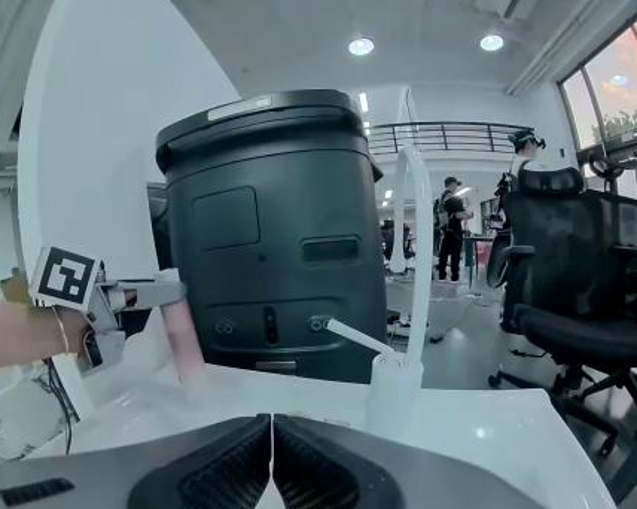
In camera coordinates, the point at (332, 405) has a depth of 11.2 inches.
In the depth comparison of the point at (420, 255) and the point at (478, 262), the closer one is the point at (420, 255).
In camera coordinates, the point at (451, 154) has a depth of 191.9 inches.
